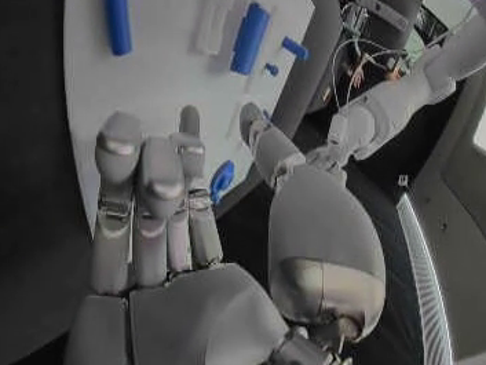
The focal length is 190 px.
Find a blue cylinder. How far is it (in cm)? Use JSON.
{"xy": [252, 29], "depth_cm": 17.4}
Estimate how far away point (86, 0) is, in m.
0.081
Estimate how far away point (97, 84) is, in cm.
11.6
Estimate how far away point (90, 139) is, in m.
0.132
